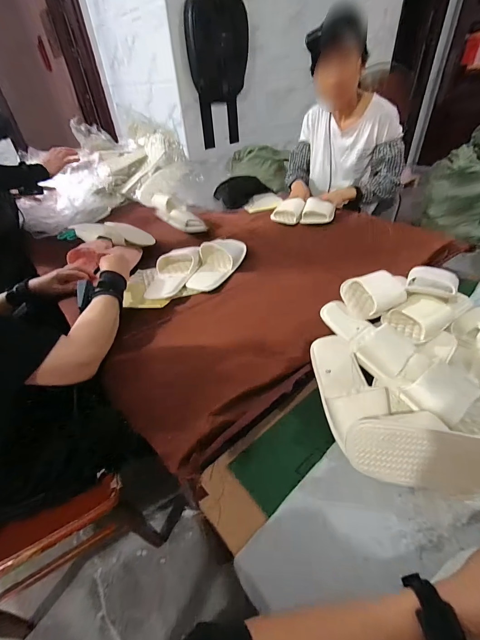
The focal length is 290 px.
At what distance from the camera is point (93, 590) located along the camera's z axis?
91.7 centimetres

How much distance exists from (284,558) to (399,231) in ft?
2.887

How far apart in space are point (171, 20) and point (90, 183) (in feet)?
5.037

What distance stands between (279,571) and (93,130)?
1.841 meters

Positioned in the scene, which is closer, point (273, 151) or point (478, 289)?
point (478, 289)

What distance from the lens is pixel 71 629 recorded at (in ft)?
2.793

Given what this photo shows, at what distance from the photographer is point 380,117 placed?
1048 millimetres

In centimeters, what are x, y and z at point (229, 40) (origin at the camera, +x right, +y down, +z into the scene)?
(-7.0, -192.5, 203.0)

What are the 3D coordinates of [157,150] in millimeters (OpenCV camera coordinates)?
(-386, -792, 1375)

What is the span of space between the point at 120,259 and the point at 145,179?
75.9 centimetres

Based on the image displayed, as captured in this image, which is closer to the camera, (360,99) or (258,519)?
(258,519)

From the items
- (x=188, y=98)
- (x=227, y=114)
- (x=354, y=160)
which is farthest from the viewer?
(x=227, y=114)

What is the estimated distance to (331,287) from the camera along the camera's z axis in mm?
727

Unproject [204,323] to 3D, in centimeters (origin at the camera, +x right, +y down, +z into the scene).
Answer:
(-7.5, 0.8, 62.8)

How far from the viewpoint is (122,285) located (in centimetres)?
65.3

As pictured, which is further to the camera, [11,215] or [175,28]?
[175,28]

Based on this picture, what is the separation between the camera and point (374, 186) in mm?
1157

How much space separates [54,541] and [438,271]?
1044 millimetres

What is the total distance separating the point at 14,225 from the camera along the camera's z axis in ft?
3.373

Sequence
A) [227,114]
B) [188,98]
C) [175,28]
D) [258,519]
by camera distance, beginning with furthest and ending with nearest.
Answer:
[227,114]
[188,98]
[175,28]
[258,519]

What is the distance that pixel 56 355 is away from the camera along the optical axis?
487 mm

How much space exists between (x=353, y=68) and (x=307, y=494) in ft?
4.044

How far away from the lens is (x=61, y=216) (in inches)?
42.71
